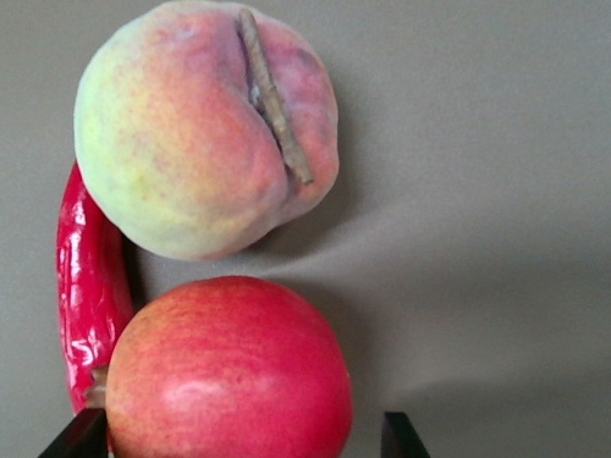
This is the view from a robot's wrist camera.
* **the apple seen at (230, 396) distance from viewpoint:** 116mm.
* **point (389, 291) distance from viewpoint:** 181mm.
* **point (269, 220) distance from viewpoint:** 130mm.
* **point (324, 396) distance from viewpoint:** 125mm.
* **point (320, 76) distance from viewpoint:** 142mm.
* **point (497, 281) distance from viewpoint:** 176mm.
